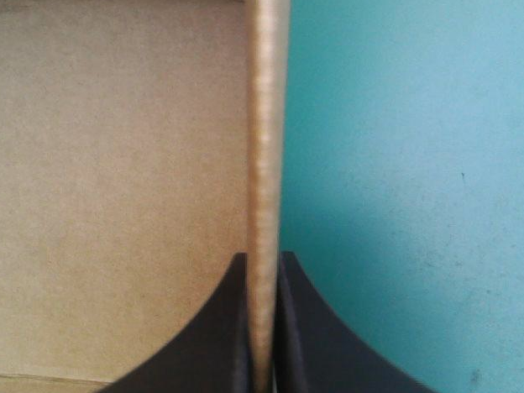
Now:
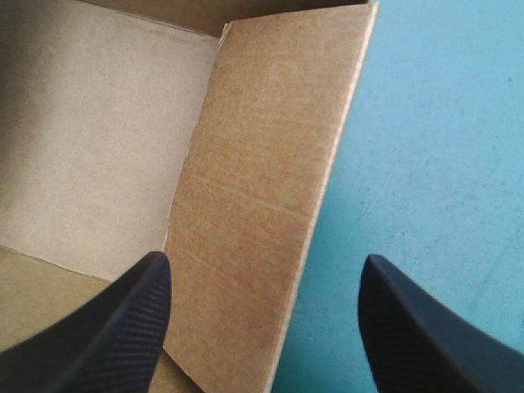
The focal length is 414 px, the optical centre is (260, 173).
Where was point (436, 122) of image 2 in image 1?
[401, 201]
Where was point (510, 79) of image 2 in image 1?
[462, 172]
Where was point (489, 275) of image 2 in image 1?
[441, 331]
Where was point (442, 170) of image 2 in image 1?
[405, 239]
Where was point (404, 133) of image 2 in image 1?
[376, 208]
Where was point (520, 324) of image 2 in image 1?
[467, 379]
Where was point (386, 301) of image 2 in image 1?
on the gripper
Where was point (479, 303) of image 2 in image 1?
[431, 355]
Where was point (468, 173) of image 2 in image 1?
[426, 243]
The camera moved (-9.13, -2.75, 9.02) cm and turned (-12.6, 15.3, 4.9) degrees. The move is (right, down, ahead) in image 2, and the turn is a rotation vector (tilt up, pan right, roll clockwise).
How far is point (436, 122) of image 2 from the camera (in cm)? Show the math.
In image 1: (401, 201)
Lens distortion: small
Without the rotation = (401, 201) rotated by (12.6, -15.3, -4.9) degrees = (284, 103)
Disparity in x = 284 − 436 = -152 px
Pixels from centre = 284 − 260 = 24 px
Depth = (focal length × move right − pixels from centre × move ahead) / disparity = (414 × (-9.13) − 24 × 9.02) / (-152) = (-3779.82 − 216.48) / (-152) = -3996.3 / (-152) = 26.3 cm
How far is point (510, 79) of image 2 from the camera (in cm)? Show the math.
In image 1: (462, 172)
Lens distortion: small
Without the rotation = (462, 172) rotated by (12.6, -15.3, -4.9) degrees = (337, 71)
Disparity in x = 337 − 510 = -173 px
Pixels from centre = 337 − 260 = 77 px
Depth = (focal length × move right − pixels from centre × move ahead) / disparity = (414 × (-9.13) − 77 × 9.02) / (-173) = (-3779.82 − 694.54) / (-173) = -4474.36 / (-173) = 25.9 cm
